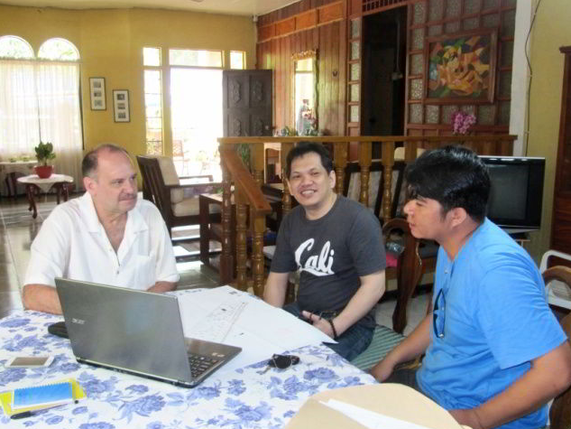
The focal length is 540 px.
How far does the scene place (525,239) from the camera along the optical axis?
154 inches

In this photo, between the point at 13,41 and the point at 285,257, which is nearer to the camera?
the point at 285,257

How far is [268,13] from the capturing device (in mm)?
9750

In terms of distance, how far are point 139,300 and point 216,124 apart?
382 inches

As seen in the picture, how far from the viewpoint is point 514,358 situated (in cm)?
116

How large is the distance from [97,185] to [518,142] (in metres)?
3.78

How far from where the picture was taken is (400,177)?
13.7ft

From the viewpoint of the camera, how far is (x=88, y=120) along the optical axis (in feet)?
32.1

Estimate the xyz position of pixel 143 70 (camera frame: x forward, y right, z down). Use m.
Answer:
(9.69, -2.51, -2.54)

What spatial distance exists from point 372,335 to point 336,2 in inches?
259

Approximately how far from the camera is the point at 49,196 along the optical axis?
31.2 feet

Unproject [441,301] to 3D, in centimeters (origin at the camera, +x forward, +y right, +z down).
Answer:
(147, 42, 24)

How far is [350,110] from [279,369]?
6.68 m

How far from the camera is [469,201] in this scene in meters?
1.32

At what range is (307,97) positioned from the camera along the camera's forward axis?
28.5ft

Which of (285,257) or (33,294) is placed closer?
(33,294)

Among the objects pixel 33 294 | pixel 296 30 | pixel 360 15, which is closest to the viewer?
pixel 33 294

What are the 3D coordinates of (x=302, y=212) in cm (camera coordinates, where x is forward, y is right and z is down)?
(216, 7, -1)

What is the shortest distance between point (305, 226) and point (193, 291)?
20.0 inches

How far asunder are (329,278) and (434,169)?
84 centimetres

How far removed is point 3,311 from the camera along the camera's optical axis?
3.86 m

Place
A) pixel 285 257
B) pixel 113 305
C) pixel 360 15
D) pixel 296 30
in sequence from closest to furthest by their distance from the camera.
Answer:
pixel 113 305 < pixel 285 257 < pixel 360 15 < pixel 296 30

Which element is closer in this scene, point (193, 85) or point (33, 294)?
point (33, 294)
